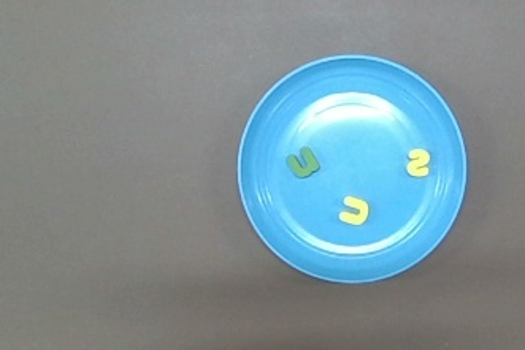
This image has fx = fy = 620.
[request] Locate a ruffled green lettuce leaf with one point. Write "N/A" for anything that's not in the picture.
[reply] N/A
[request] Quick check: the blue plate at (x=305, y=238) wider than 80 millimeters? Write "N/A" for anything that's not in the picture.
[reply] Yes
